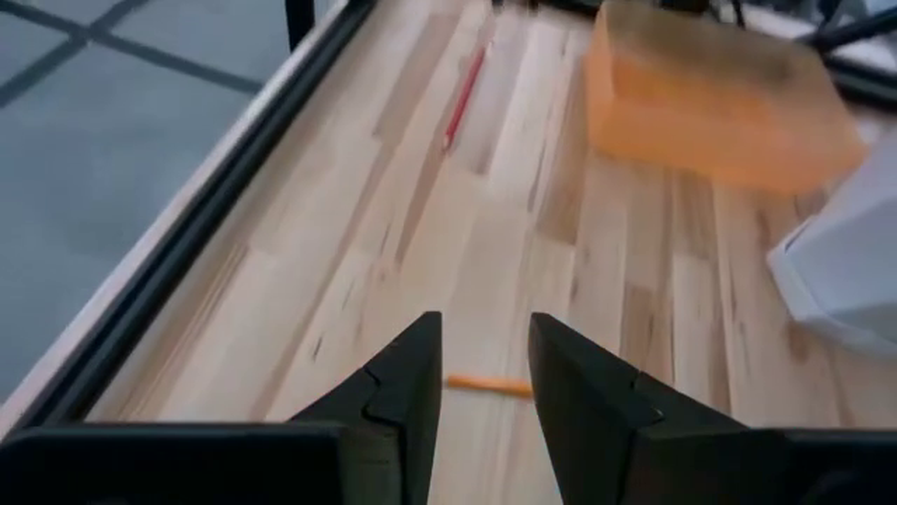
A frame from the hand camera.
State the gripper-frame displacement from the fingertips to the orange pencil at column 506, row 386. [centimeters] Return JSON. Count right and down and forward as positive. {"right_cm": 2.7, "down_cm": 13.6, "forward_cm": 16.7}
